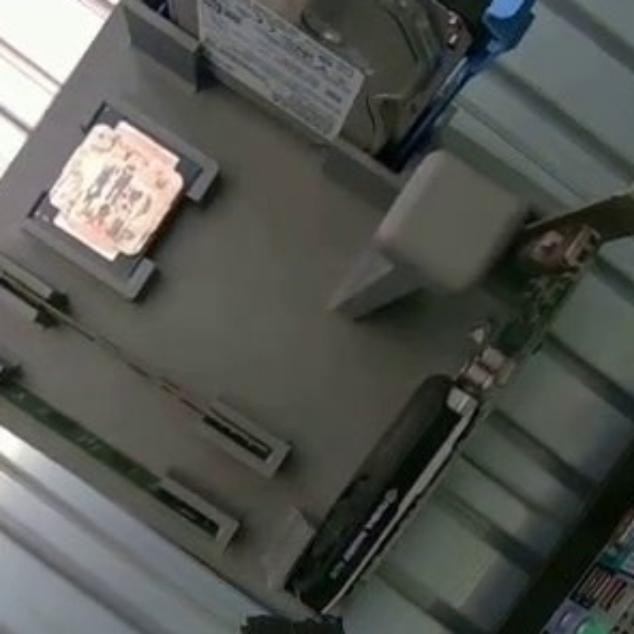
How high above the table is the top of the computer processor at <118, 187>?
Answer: Its top is 0.022 metres up.
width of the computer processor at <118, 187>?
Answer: 0.044 metres
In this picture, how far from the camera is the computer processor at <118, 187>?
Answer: Around 0.333 metres.
